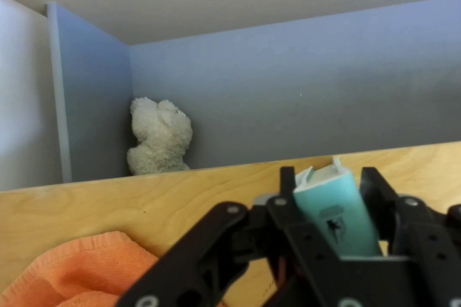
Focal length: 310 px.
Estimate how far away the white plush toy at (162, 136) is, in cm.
45.4
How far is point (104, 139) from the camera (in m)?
0.451
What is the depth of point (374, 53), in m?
0.491
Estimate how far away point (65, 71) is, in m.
0.392
